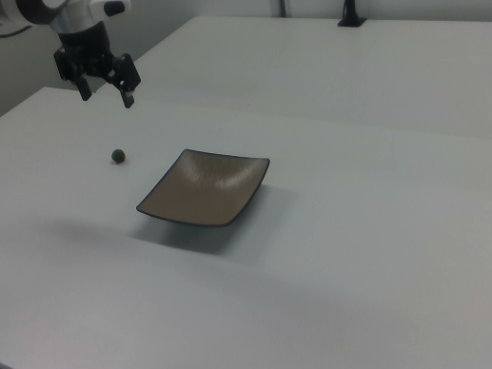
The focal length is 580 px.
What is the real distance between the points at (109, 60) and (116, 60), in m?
0.014
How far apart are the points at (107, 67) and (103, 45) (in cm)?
4.0
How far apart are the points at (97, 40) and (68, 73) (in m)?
0.127
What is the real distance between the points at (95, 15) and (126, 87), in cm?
14.0
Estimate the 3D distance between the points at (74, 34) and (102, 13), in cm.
5.8
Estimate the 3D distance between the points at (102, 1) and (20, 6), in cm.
15.7
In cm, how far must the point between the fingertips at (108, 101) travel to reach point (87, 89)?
4.8
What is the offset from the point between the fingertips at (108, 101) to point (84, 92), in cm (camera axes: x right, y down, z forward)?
-4.5, -1.6, 0.2
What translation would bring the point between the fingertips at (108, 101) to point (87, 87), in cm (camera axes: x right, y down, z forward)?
-4.1, -2.6, 0.7
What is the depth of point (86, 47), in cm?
92.6
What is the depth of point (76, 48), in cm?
92.5
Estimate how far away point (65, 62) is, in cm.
100.1
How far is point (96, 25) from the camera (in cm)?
93.2
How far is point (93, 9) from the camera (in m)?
0.891
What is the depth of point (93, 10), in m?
0.893
